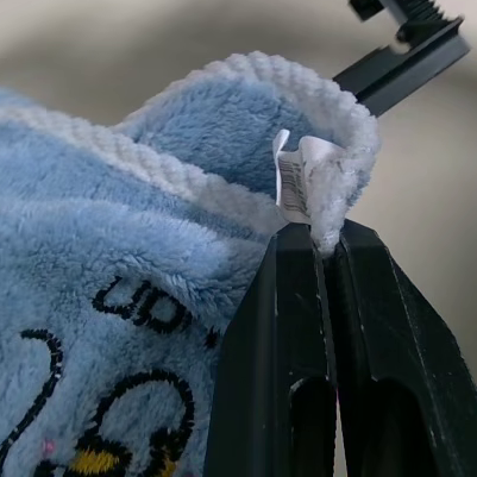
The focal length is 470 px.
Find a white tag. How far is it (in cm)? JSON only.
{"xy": [294, 167], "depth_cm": 9.9}
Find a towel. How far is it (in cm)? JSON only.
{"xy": [77, 257], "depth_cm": 9.5}
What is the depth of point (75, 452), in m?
0.085
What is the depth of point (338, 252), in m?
0.078
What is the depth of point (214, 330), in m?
0.092
